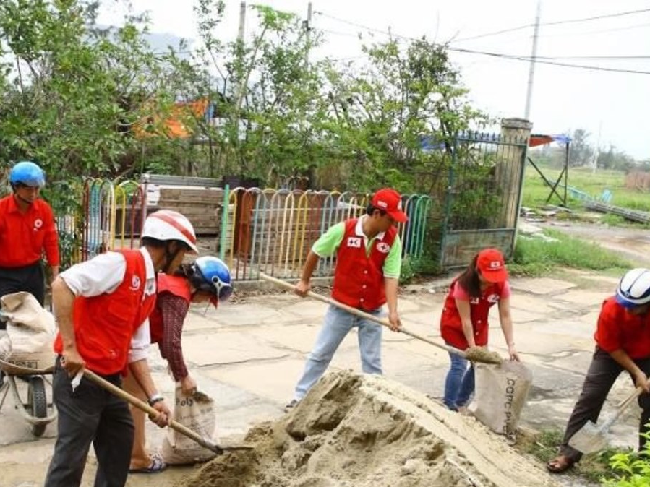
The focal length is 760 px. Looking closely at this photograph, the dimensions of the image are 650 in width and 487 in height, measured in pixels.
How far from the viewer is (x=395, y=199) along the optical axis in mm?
5227

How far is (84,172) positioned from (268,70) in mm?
6263

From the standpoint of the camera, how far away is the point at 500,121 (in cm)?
1251

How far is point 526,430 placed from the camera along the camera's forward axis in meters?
5.71

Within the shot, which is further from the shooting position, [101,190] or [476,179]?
[476,179]

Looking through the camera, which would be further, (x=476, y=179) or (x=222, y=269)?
(x=476, y=179)

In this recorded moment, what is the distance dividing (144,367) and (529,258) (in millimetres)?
10837

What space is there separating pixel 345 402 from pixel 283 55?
10.5 metres

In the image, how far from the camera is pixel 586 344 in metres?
8.88

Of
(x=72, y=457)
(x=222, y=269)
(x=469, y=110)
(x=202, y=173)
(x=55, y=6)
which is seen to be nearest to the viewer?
(x=72, y=457)

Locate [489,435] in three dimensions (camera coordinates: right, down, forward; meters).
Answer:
(0.88, 1.03, 4.15)

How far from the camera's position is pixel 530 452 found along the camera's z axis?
5292mm

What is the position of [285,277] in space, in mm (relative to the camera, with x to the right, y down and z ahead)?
(-529, 446, 10112)

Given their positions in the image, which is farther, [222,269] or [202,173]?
[202,173]

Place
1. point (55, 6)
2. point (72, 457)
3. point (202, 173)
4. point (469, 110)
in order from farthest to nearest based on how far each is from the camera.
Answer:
point (202, 173)
point (469, 110)
point (55, 6)
point (72, 457)

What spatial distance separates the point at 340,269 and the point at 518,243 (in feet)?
29.1

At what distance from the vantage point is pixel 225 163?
14158 mm

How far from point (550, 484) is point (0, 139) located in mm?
6117

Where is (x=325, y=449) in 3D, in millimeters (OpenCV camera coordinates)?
(-1, 970, 3608)

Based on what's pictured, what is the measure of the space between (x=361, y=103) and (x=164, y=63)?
349 cm

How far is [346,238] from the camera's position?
546 cm

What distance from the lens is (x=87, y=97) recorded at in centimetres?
789

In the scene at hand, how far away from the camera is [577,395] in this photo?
686 cm
